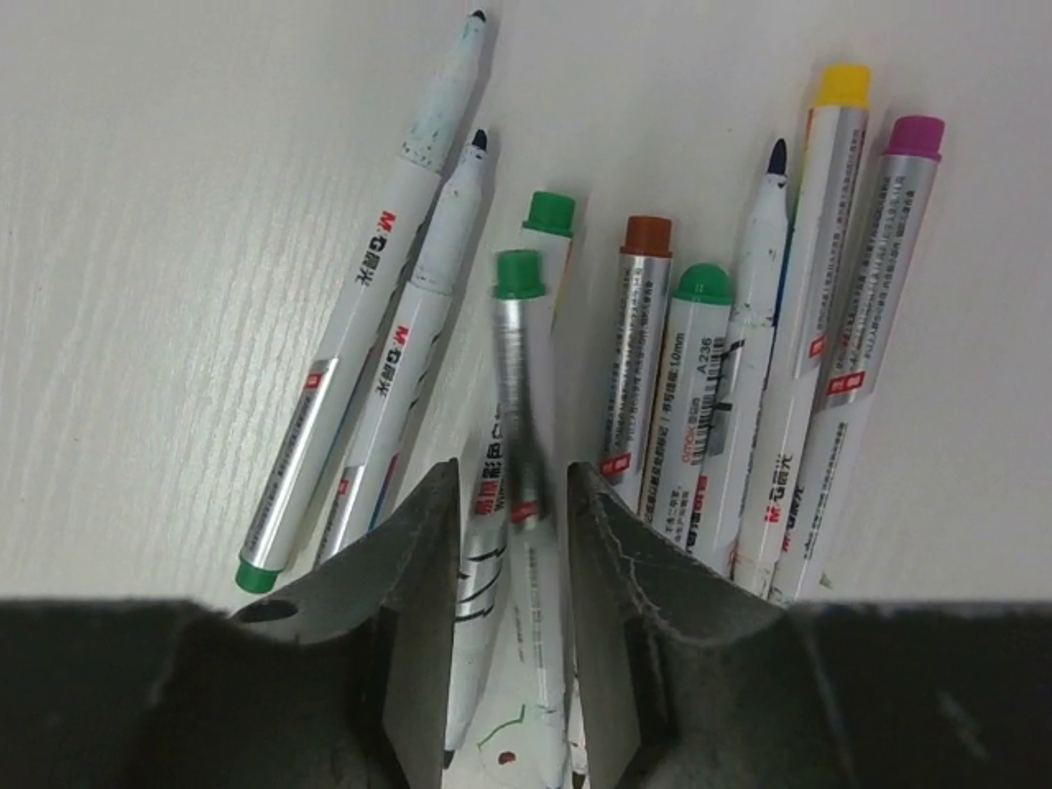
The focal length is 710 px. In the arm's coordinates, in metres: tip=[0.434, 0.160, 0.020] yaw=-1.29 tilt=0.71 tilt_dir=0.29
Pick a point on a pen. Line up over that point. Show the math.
Pen: pixel (415, 171)
Going straight down, the gripper lands at: (512, 477)
Error right in the image ~ -0.019 m
Error up in the image ~ 0.063 m
Image right, in the arm's axes = (cos(yaw), sin(yaw)) = (cos(-1.29), sin(-1.29)) = (0.277, -0.961)
Image up, in the arm's axes = (-sin(yaw), cos(yaw)) = (0.961, 0.277)
Move = error right * image right + error up * image up = -0.019 * (0.277, -0.961) + 0.063 * (0.961, 0.277) = (0.055, 0.036) m
Target = tip + move = (0.434, 0.160) + (0.055, 0.036) = (0.489, 0.196) m
Length of the move = sqrt(0.055**2 + 0.036**2) = 0.066 m
Lined up to begin with (within 0.02 m)? 0.066 >= 0.02, so no
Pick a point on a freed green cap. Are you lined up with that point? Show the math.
Freed green cap: pixel (551, 206)
Going straight down, the gripper lands at: (512, 477)
Error right in the image ~ 0.008 m
Error up in the image ~ 0.056 m
Image right, in the arm's axes = (cos(yaw), sin(yaw)) = (cos(-1.29), sin(-1.29)) = (0.277, -0.961)
Image up, in the arm's axes = (-sin(yaw), cos(yaw)) = (0.961, 0.277)
Move = error right * image right + error up * image up = 0.008 * (0.277, -0.961) + 0.056 * (0.961, 0.277) = (0.056, 0.008) m
Target = tip + move = (0.434, 0.160) + (0.056, 0.008) = (0.490, 0.168) m
Length of the move = sqrt(0.056**2 + 0.008**2) = 0.057 m
Lined up (within 0.02 m)? 0.057 >= 0.02, so no
